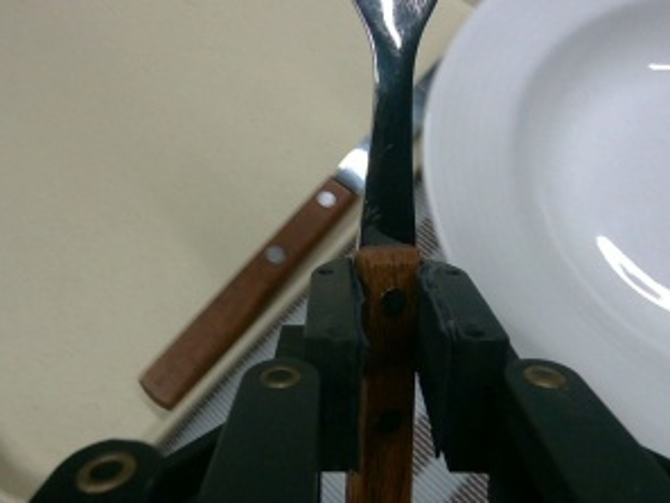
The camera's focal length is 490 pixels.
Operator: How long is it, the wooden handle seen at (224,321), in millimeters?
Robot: 97
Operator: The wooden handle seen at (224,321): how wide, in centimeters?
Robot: 1.4
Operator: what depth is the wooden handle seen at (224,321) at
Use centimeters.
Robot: 16.3
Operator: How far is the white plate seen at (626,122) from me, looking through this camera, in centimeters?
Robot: 18.3
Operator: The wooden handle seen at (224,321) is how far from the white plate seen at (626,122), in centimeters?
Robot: 16.4
